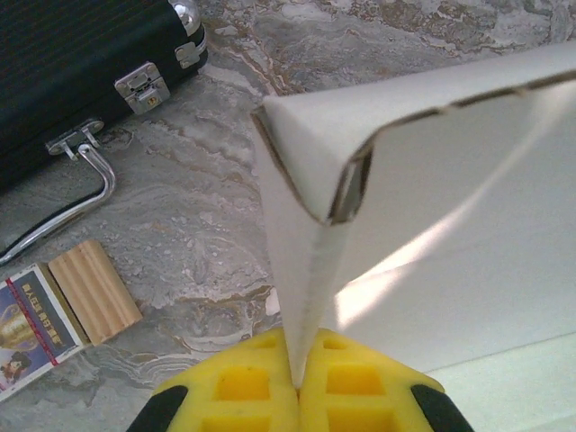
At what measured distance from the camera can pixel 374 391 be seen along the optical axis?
6.7cm

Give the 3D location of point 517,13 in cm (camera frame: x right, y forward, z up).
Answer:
(18.6, 29.0, 16.9)

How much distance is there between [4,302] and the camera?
20.7cm

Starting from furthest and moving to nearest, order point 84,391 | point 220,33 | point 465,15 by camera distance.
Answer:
point 465,15
point 220,33
point 84,391

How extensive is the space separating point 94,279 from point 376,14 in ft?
0.926

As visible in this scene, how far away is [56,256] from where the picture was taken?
0.757 ft

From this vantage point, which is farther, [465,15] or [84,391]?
[465,15]

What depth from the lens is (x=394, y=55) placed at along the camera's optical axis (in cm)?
27.4

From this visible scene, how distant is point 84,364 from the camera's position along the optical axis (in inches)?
8.75

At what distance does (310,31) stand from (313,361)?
26.4 centimetres

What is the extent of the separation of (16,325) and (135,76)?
0.530 ft

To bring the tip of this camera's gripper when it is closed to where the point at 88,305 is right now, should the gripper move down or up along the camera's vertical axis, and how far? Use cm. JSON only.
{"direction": "down", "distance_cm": 1.9}

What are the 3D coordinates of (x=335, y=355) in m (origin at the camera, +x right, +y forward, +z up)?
(0.009, 0.074, -0.029)

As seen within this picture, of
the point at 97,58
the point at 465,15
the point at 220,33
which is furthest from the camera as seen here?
the point at 465,15

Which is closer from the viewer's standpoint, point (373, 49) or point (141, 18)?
point (141, 18)

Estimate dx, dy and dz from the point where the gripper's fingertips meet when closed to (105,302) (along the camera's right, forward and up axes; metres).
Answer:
(-0.116, 0.122, -0.018)

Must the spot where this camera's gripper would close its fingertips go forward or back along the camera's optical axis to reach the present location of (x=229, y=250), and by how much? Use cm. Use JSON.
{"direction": "forward", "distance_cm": 14.8}

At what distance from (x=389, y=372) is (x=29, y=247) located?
0.248m

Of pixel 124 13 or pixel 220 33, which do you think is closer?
pixel 124 13

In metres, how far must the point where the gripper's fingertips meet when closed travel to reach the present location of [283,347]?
0.016

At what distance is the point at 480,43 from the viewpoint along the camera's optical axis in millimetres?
283

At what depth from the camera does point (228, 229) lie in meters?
0.243

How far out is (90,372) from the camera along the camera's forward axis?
22.2cm

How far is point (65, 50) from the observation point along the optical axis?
186mm

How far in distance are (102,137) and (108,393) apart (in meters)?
0.170

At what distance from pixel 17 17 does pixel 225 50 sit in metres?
0.124

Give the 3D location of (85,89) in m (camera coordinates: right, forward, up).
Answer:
(-0.114, 0.193, 0.070)
